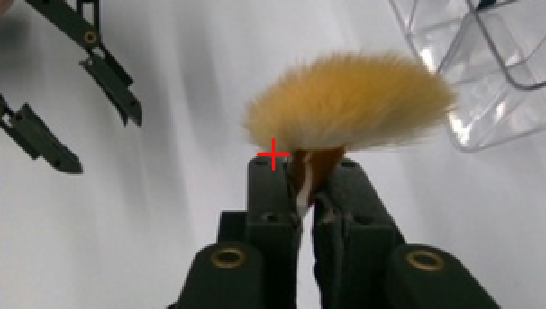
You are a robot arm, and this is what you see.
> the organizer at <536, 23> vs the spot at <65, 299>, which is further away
The spot at <65, 299>.
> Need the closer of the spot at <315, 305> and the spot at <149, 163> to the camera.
The spot at <315, 305>.
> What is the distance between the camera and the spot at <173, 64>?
301 millimeters.
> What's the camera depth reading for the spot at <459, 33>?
206 millimeters.
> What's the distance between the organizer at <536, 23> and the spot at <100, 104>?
264 millimeters.
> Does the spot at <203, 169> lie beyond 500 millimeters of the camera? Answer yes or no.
No.
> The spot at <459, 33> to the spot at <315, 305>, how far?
157 millimeters.
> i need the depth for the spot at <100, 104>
299 millimeters.
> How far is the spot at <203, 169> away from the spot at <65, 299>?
116 millimeters.
